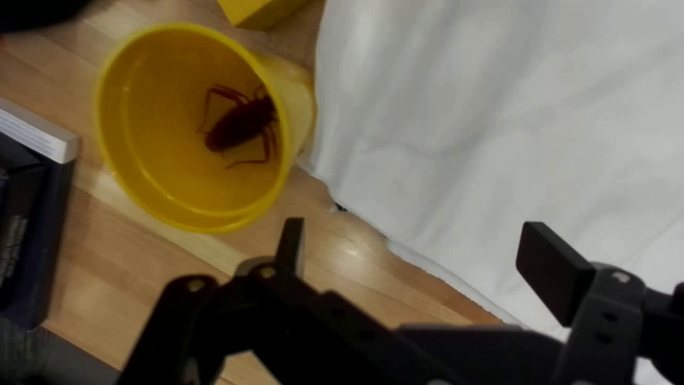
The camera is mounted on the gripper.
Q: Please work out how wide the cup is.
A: Somewhere near 87 mm.
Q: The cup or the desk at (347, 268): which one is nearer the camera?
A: The cup is closest.
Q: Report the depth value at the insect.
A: Maybe 248 mm.
